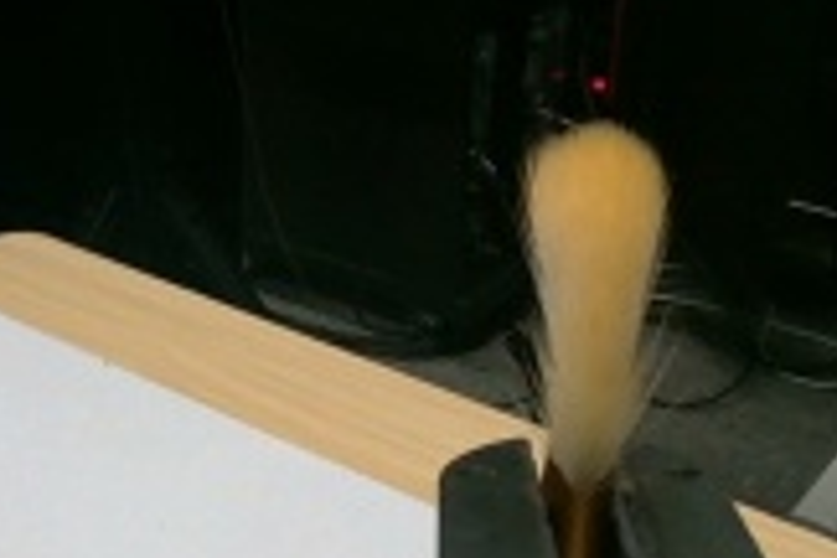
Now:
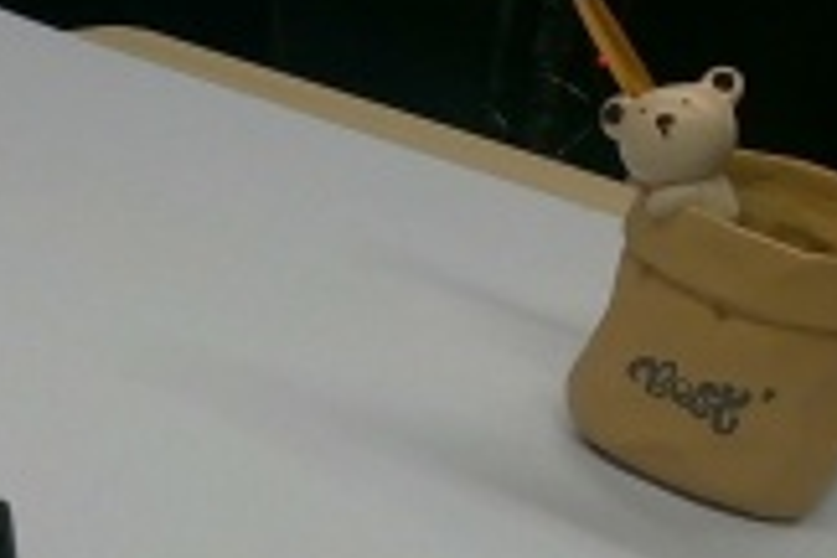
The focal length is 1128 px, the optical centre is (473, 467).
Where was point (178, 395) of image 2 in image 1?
out of view
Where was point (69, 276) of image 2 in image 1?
out of view
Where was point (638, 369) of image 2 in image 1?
out of view
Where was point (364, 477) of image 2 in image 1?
out of view
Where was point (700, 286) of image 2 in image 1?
out of view
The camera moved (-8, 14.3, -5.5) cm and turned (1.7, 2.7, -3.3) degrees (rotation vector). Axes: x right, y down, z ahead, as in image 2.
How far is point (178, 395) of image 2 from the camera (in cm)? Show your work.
Match in image 1: out of view, so can't triangulate
Estimated depth ≈ 32.0 cm
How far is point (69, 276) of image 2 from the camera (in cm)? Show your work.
Match in image 1: out of view, so can't triangulate
Estimated depth ≈ 37.3 cm
